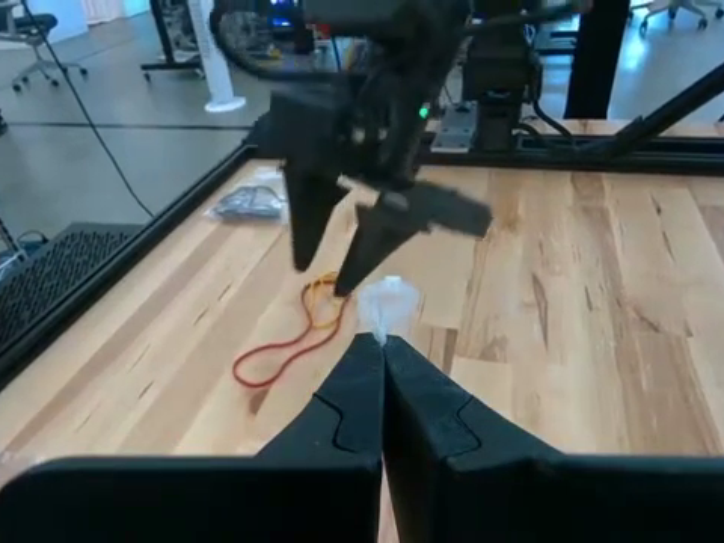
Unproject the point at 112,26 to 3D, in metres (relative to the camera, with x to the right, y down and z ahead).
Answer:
(-2.948, -2.893, 5.593)

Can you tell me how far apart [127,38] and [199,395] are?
6.153 metres

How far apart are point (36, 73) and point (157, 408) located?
5956mm

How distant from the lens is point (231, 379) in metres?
0.391

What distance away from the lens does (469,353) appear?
0.398m

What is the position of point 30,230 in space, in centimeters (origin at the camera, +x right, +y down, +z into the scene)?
(-166.4, -20.9, 235.0)

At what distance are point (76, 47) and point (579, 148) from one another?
6.204 meters

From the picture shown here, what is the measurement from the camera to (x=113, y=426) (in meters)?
0.358

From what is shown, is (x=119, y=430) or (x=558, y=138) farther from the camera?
(x=558, y=138)

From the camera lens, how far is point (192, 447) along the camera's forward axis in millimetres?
339

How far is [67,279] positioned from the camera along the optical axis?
2.617 feet

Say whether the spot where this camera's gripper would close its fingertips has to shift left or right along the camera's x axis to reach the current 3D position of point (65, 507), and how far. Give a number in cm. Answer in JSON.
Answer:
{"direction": "left", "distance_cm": 2.5}

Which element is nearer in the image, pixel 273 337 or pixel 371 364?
pixel 371 364

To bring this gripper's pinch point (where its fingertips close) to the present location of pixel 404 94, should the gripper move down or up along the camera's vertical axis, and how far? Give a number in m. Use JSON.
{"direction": "up", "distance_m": 0.124}

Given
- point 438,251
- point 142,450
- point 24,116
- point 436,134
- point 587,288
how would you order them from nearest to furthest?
point 142,450 < point 587,288 < point 438,251 < point 436,134 < point 24,116

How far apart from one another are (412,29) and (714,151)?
0.558 metres

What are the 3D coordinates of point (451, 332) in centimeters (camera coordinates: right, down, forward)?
(7.5, 5.2, 41.9)

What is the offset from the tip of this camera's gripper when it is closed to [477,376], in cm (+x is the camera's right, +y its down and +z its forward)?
(8.4, 6.0, 26.8)

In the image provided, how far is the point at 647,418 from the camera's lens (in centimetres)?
33.7

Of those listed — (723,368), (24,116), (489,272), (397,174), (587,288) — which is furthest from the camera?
(24,116)

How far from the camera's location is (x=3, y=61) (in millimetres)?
4905

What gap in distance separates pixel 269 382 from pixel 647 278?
352mm

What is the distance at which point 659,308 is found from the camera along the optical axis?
0.423 m

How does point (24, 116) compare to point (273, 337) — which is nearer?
point (273, 337)

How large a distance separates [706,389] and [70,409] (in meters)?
0.475

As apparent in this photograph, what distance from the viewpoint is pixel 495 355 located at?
39.4 cm

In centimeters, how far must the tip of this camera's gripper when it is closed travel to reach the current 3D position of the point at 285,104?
20.9
